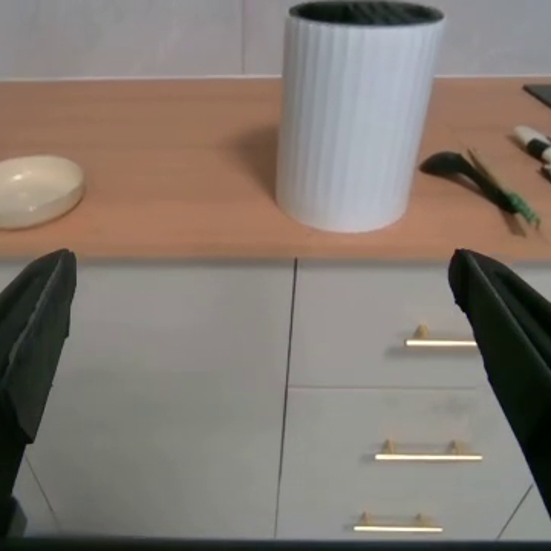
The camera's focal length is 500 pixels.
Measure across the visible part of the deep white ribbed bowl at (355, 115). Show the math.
True size ≈ 12.5 cm
Opposite edges: (282, 111), (424, 120)
Size in the image = sqrt((424 - 282)^2 + (120 - 111)^2) = 142 px
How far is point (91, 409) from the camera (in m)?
0.677
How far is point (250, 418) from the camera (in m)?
0.669
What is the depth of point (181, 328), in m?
0.562
